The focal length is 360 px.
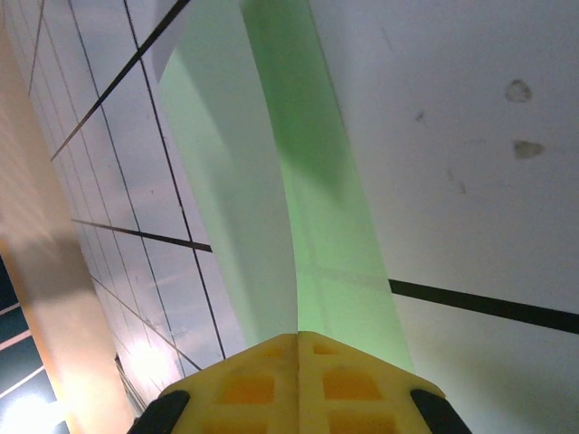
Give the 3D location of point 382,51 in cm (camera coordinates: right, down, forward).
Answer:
(2.0, -3.6, 7.6)

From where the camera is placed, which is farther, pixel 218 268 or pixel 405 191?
pixel 218 268

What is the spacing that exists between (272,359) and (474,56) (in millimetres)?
70

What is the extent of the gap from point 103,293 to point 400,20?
590mm

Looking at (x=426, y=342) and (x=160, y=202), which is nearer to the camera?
(x=426, y=342)

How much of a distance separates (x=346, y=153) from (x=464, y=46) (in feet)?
0.117

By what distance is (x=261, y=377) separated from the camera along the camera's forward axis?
7.1cm

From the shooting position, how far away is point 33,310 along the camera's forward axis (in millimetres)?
636

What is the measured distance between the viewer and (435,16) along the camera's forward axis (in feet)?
0.214

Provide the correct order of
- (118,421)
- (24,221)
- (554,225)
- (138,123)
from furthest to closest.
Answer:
(118,421) → (24,221) → (138,123) → (554,225)

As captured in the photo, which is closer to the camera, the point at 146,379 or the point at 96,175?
the point at 96,175

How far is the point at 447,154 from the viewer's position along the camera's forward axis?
0.234ft

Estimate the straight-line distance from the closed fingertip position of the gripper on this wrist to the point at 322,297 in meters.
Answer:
0.027

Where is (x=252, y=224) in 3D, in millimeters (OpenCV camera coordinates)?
(-14, 1, 138)

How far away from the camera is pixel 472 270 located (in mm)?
75

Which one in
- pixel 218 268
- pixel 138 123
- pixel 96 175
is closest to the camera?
pixel 218 268

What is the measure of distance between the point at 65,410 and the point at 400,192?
826mm

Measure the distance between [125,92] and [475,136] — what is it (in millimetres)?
202

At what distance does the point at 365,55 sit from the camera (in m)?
0.079

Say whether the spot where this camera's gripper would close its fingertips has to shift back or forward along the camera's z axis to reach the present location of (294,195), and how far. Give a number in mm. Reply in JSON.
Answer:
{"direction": "forward", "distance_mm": 19}

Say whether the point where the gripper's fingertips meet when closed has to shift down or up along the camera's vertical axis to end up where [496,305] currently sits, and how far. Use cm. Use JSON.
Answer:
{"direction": "up", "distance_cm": 1.7}

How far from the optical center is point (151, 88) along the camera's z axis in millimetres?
176

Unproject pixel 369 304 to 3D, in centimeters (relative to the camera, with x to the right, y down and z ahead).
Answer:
(2.3, 2.4, 10.1)

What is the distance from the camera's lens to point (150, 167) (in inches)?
8.32

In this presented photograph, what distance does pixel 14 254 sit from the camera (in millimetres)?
618

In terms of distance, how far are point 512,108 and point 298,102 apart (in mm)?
54

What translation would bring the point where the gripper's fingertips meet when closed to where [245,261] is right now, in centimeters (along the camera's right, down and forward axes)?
(-2.1, -1.7, 5.9)
